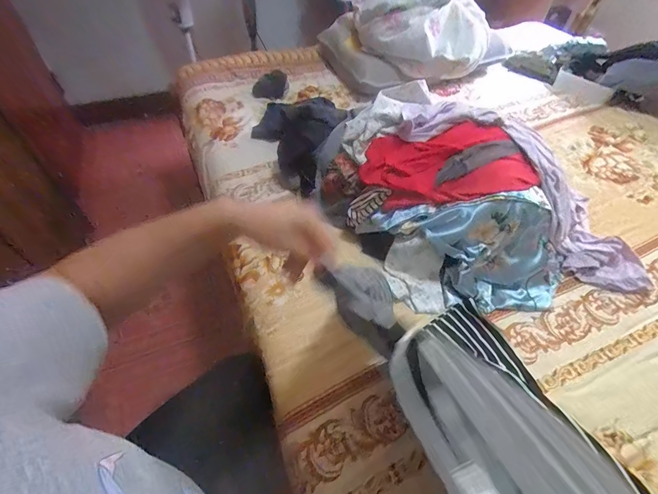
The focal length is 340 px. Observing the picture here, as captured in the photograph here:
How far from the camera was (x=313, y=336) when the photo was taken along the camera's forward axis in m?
0.64

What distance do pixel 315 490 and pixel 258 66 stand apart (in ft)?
4.30

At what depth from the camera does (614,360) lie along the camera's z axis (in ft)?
2.06

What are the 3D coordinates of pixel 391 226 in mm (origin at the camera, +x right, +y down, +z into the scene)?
(129, -43, 705)

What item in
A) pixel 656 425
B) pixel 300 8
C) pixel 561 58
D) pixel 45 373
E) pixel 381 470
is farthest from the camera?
pixel 300 8

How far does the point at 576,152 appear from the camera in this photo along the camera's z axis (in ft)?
3.32

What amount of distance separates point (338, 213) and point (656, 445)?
2.255 feet

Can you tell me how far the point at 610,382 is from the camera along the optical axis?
606 mm

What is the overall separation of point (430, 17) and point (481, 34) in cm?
18.4

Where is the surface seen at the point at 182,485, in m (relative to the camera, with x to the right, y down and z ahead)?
(-0.126, 0.204, 0.289)

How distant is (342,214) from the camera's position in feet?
2.51

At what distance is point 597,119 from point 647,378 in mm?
899

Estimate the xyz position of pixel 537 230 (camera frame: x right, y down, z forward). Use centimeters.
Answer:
(41.8, -3.3, 67.8)

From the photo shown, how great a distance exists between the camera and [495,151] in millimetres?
671

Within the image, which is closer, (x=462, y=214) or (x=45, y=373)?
(x=45, y=373)

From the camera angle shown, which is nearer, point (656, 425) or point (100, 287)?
point (100, 287)

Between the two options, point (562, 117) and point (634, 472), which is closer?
point (634, 472)

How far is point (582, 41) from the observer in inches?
55.02

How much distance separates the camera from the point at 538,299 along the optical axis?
27.40 inches

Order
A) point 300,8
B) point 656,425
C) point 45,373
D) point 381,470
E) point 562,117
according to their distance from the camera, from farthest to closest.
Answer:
point 300,8 > point 562,117 > point 656,425 > point 381,470 > point 45,373

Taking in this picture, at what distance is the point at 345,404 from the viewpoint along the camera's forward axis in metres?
0.57

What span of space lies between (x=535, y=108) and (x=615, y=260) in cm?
67.0

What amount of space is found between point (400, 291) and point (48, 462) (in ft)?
1.90
